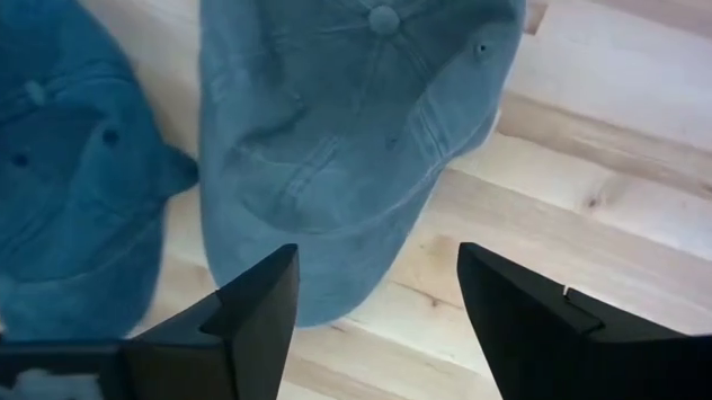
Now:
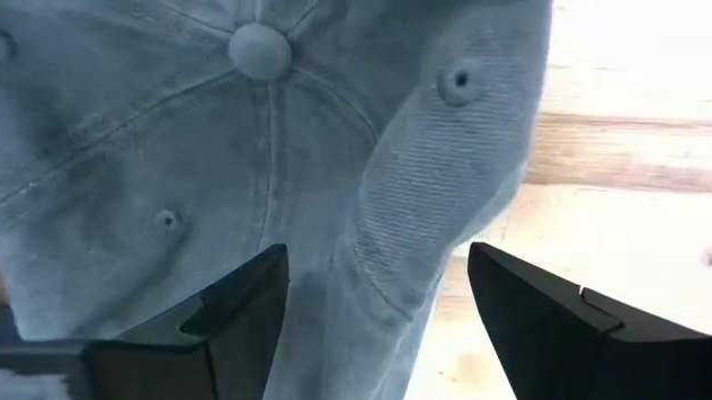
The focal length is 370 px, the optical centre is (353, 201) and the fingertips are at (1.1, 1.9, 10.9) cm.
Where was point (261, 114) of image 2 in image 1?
[369, 55]
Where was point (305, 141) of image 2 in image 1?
[387, 76]
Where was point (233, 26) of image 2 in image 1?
[375, 4]
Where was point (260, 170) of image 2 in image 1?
[357, 86]
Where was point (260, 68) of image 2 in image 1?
[379, 26]
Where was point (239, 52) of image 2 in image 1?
[374, 17]
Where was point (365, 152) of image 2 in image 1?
[421, 88]
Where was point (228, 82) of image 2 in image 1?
[356, 33]
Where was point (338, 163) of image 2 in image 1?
[400, 93]
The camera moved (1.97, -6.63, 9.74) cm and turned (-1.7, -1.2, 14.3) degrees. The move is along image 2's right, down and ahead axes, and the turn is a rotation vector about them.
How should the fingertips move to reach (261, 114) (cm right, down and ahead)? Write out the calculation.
Match in image 1: (369, 55)
Lens distortion: small
With the camera's turn undone = (369, 55) rotated by (1.7, 1.2, -14.3) degrees = (339, 42)
Disparity in x = 339 - 261 = 78 px
Pixels from centre = 339 - 353 = -14 px
Depth = (focal length * move right - pixels from centre * move ahead) / disparity = (370 * 1.97 - (-14) * 9.74) / 78 = (728.9 - (-136.36)) / 78 = 865.26 / 78 = 11.1 cm
Right of the camera = (x - centre x) * depth / focal length = (261 - 353) * 11.1 / 370 = -2.8 cm
Down from the camera = (y - centre y) * depth / focal length = (114 - 201) * 11.1 / 370 = -2.6 cm
Offset = (right, down, depth) - fingertips = (-2.8, -2.6, 11.1) - (1.1, 1.9, 10.9) = (-3.9, -4.5, 0.2) cm
Is that point where the fingertips would close? no
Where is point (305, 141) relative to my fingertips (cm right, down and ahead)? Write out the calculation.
Match in image 1: (387, 76)
Lens distortion: small
With the camera's turn undone = (387, 76) rotated by (1.7, 1.2, -14.3) degrees = (361, 58)
Disparity in y = 58 - 141 = -83 px
Pixels from centre = 58 - 201 = -143 px
Depth = (focal length * move down - pixels from centre * move ahead) / disparity = (370 * (-6.63) - (-143) * 9.74) / (-83) = (-2453.1 - (-1392.82)) / (-83) = -1060.28 / (-83) = 12.8 cm
Right of the camera = (x - centre x) * depth / focal length = (305 - 353) * 12.8 / 370 = -1.7 cm
Down from the camera = (y - centre y) * depth / focal length = (141 - 201) * 12.8 / 370 = -2.1 cm
Offset = (right, down, depth) - fingertips = (-1.7, -2.1, 12.8) - (1.1, 1.9, 10.9) = (-2.8, -4.0, 1.9) cm
Is that point where the fingertips would close? no
